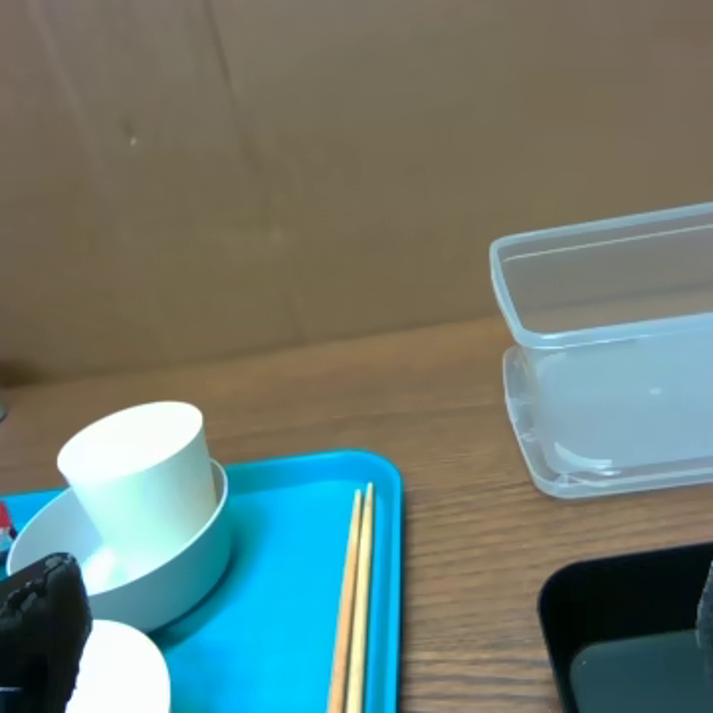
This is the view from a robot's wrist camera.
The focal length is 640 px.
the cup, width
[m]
0.067 metres
